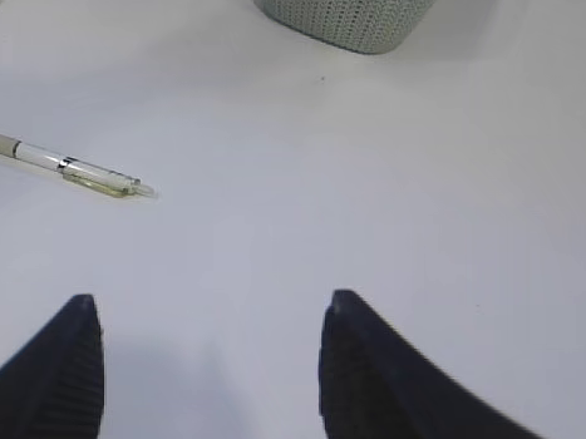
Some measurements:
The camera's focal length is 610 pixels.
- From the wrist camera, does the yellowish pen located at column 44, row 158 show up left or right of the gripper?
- left
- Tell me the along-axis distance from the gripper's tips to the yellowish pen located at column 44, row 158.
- about 28 centimeters
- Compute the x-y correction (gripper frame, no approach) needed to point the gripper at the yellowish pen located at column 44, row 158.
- left by 10 centimeters, then down by 8 centimeters
